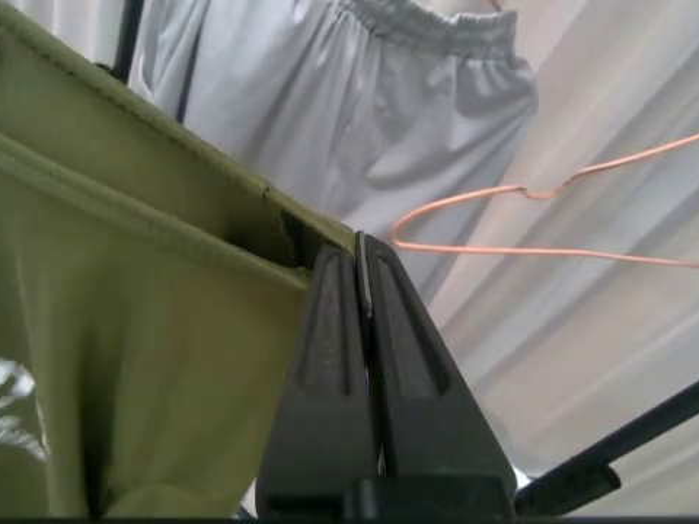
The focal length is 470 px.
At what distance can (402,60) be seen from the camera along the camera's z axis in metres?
0.446

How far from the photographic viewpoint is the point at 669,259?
3.388ft

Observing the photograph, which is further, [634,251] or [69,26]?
[69,26]

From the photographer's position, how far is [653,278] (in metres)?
1.063

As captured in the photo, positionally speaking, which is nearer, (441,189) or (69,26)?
(441,189)

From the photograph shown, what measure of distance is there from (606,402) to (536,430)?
21.0cm

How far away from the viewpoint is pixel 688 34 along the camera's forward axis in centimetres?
86.2

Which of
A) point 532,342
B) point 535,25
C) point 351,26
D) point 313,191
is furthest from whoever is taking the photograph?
point 532,342

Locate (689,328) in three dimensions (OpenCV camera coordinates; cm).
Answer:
(73.5, 14.4, 107.0)

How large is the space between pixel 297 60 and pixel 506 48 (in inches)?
8.44

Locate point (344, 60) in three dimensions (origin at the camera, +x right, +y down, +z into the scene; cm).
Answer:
(-0.6, -17.6, 41.1)

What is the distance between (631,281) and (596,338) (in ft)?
0.547

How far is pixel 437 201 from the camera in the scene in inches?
22.75

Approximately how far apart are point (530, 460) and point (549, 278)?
59.6 cm

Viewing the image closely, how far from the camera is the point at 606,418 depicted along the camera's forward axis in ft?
4.068

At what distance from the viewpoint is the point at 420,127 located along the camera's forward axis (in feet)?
1.672

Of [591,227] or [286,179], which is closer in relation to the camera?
[286,179]

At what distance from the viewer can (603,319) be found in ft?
3.755

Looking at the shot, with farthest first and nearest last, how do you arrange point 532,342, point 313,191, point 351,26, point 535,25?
point 532,342 > point 535,25 > point 313,191 > point 351,26

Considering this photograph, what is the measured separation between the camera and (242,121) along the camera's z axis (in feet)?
1.332

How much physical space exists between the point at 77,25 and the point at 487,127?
1467 millimetres

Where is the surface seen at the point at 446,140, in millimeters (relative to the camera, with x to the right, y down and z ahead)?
(104, -133, 523)

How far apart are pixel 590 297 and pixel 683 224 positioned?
0.789ft
